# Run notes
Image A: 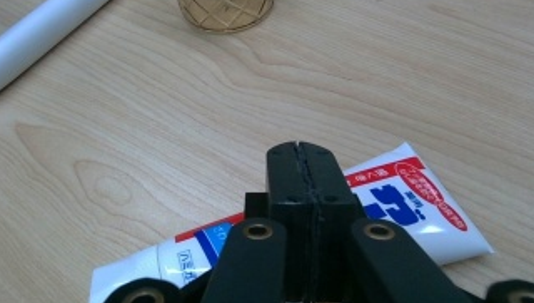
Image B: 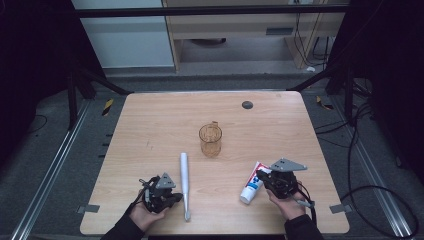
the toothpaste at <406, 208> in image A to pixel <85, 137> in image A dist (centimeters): 17.8
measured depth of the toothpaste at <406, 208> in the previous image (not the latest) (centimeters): 15.0
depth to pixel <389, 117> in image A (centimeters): 20.2
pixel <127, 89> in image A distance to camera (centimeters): 23.2
